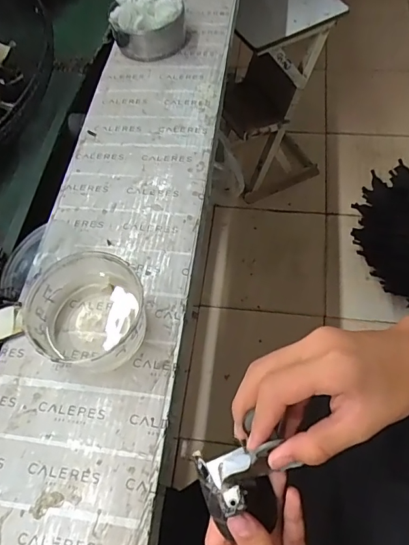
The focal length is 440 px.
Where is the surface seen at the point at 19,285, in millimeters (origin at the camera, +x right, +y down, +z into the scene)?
(-224, 15, 534)

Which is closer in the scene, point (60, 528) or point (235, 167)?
point (60, 528)

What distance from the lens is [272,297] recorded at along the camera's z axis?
56.54 inches

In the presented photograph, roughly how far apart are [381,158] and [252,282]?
767mm

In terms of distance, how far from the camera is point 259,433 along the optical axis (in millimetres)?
279

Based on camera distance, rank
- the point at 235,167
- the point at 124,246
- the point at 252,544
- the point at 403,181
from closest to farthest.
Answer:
1. the point at 252,544
2. the point at 124,246
3. the point at 235,167
4. the point at 403,181

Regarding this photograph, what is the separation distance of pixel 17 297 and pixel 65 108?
0.344 m

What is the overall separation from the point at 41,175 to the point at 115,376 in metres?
0.346

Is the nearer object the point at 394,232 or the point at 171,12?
the point at 171,12

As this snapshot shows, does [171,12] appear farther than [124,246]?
Yes

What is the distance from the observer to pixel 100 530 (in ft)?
1.293

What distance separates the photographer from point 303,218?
1.593 meters

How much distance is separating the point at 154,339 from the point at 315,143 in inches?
61.65

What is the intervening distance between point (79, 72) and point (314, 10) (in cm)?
77.4

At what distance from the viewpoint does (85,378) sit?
46.3 centimetres

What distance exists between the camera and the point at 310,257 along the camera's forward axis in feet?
4.967

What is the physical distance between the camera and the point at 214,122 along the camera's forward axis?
2.077 ft

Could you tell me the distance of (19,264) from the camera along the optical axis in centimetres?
55.4

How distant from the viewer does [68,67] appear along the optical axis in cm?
76.5

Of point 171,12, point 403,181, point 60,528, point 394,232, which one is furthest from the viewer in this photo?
point 403,181

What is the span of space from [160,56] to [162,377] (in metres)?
0.525

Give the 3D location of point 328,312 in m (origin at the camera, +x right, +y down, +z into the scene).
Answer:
(0.398, 0.129, 1.397)

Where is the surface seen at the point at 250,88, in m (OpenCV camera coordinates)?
(0.160, -0.645, 1.508)
